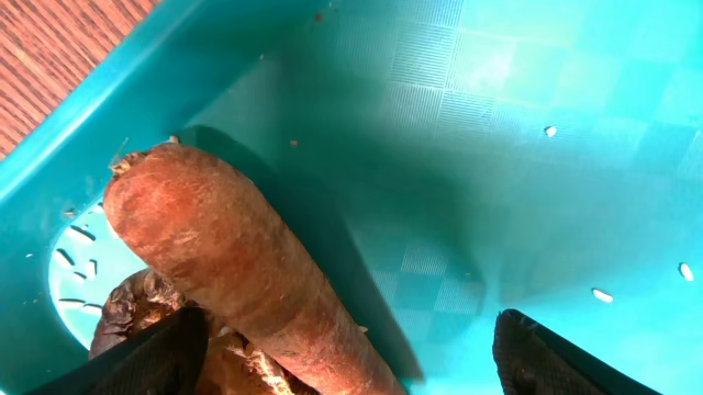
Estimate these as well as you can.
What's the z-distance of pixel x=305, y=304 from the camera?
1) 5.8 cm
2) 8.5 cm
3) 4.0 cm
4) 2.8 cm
2
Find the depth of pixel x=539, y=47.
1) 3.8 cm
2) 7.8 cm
2
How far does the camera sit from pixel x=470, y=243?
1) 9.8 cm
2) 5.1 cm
1
